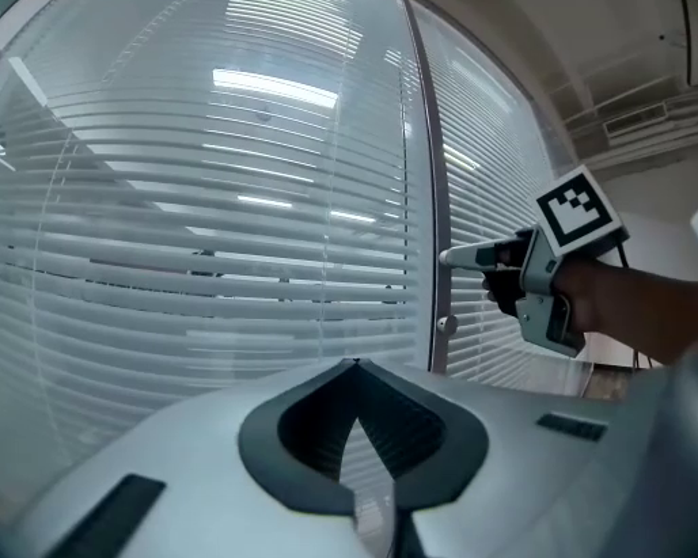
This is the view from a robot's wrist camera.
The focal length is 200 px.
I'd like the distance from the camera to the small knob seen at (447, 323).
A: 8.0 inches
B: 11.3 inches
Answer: B
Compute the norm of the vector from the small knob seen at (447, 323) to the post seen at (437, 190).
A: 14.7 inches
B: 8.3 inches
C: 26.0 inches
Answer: B
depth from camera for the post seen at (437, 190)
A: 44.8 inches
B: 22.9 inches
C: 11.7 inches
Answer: C
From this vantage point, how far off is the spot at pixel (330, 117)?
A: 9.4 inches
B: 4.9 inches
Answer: A
